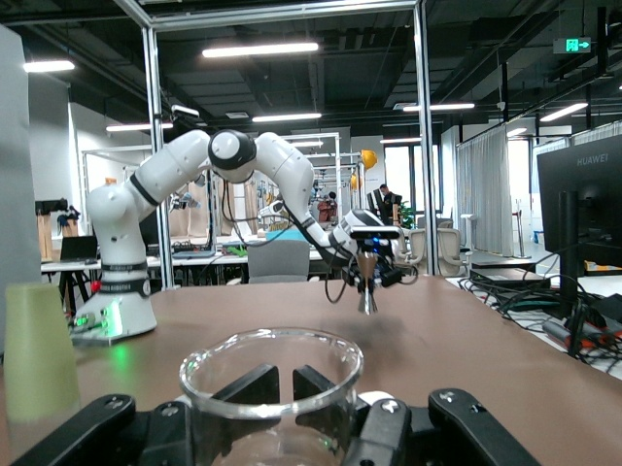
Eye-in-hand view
**Estimate how far point 182,166 lies from point 102,389 in the physical scene.
A. 0.805 m
B. 0.567 m**
B

**Please report the distance between the lens and point 229,431.
A. 0.182 m
B. 0.093 m**
B

**What depth does the camera see point 575,153 at?
A. 0.717 m
B. 1.009 m**
B

**how far away is point 168,263 from the camera in this shot
A. 3.215 m
B. 1.659 m
C. 0.856 m**
B

**how far past point 102,389 is point 397,235, depth-wise
A. 0.073 m
B. 0.149 m**
B

**what's the real distance point 229,431 to point 575,153
A. 1.202 m
B. 0.645 m**
A

**Judging from the image, how far is point 397,235 from point 168,263?
A. 3.297 m
B. 1.971 m
C. 1.178 m**
C

**Say the depth of point 182,166.
A. 1.001 m
B. 1.405 m**
A

